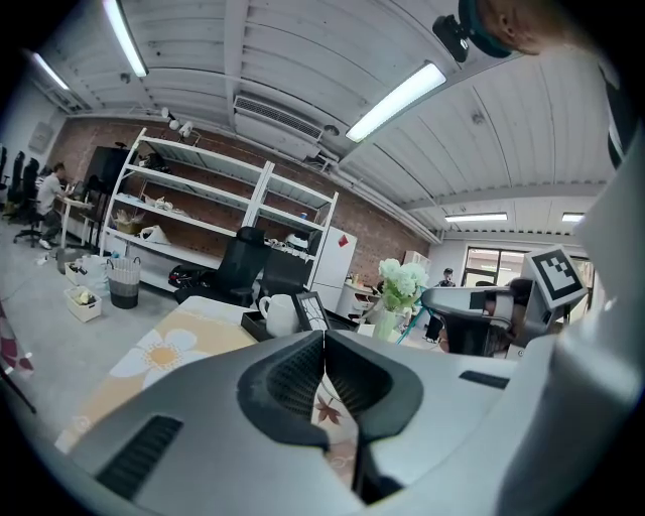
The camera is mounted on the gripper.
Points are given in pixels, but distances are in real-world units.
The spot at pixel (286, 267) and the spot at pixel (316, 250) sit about 0.6 metres from each other.
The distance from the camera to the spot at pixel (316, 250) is 2.0 metres.
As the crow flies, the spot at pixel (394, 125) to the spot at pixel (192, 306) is 2.2 metres.
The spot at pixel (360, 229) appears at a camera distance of 3.0 metres.
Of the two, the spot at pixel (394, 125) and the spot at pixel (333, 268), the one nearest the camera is the spot at pixel (394, 125).
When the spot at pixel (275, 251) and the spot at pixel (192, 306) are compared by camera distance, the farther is the spot at pixel (275, 251).
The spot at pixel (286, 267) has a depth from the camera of 1.6 metres.
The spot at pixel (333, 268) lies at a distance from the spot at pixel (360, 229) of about 1.3 metres.
